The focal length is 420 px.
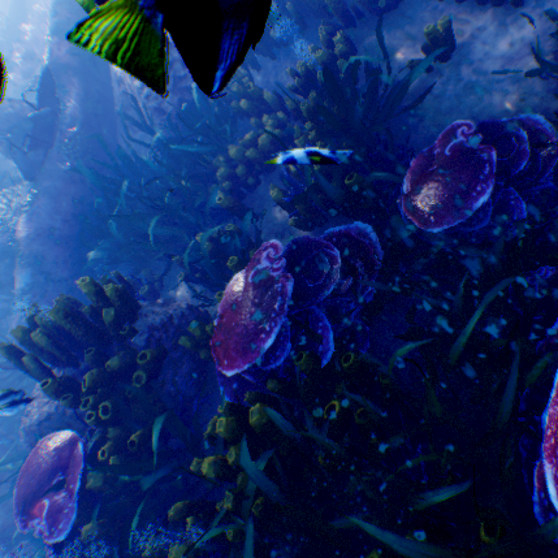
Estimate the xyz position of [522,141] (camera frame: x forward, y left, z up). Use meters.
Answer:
(3.09, -1.97, 1.12)

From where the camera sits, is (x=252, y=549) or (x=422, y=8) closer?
(x=252, y=549)

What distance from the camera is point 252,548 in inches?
92.0

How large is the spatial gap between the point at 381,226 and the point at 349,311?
4.27ft

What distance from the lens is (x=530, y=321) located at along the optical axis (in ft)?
8.98

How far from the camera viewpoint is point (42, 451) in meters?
4.83

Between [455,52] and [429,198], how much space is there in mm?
2435

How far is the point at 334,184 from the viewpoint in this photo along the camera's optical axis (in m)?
4.31

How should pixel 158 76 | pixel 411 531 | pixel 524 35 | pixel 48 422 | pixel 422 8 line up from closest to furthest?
pixel 158 76, pixel 411 531, pixel 524 35, pixel 422 8, pixel 48 422

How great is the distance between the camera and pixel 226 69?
90 cm

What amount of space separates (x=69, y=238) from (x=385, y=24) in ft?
20.7

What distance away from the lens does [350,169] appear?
181 inches

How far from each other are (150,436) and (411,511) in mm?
2752

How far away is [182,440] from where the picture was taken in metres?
3.72

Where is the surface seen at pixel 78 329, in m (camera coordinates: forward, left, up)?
(4.65, 2.03, -0.51)

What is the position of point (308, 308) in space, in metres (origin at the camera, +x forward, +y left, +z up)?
(3.50, -0.27, -0.24)

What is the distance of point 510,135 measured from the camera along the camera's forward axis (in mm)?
3134

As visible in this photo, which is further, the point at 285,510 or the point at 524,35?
the point at 524,35

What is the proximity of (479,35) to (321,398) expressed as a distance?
4.24 metres

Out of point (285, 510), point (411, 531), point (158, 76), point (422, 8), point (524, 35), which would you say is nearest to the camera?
point (158, 76)

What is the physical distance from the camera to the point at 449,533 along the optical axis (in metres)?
2.37

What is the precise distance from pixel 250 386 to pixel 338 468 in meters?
1.50
